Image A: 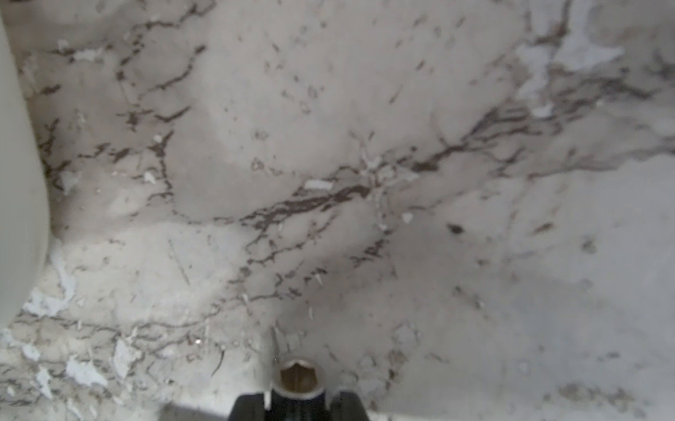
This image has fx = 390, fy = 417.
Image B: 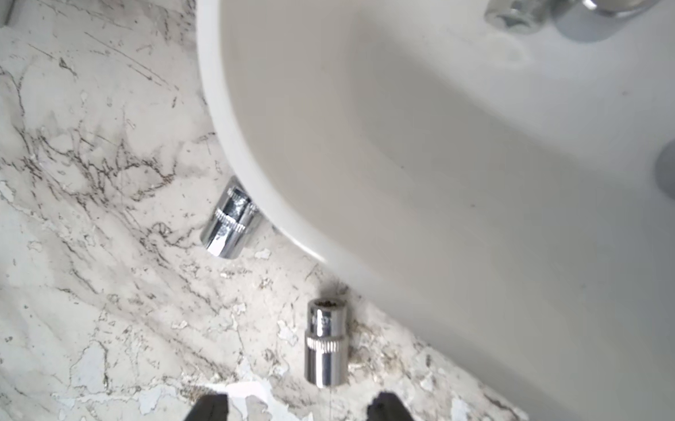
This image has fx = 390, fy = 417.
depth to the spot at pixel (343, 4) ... 131 millimeters.
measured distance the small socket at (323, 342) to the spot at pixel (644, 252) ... 96 millimeters.
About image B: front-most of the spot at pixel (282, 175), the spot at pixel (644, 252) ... The spot at pixel (282, 175).
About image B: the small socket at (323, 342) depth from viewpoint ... 133 millimeters.
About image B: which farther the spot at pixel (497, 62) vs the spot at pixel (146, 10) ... The spot at pixel (146, 10).
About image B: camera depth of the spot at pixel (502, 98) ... 124 millimeters.
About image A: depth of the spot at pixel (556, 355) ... 99 millimeters.
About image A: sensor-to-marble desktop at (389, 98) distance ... 84 millimeters.
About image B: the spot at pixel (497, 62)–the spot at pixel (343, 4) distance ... 52 millimeters.
